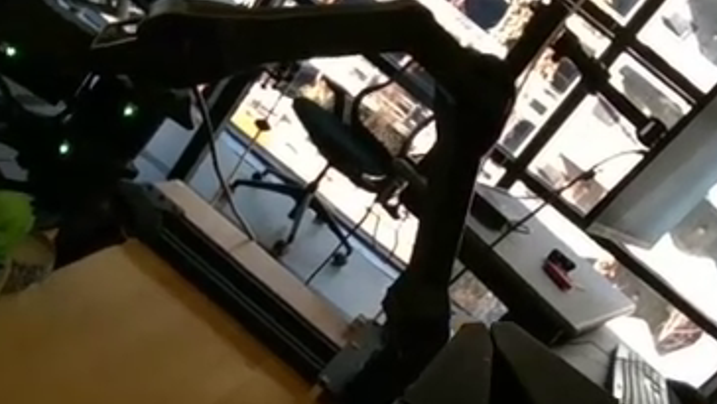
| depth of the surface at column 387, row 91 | 343.9 centimeters |
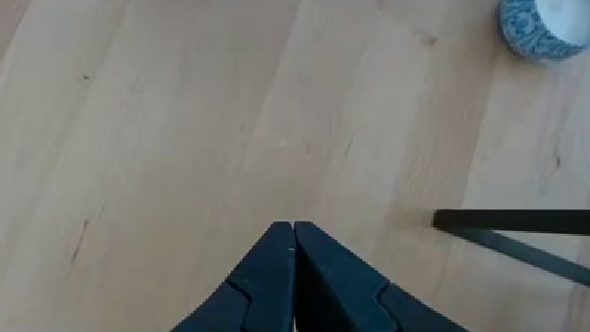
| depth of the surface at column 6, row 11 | 24.0 centimeters |
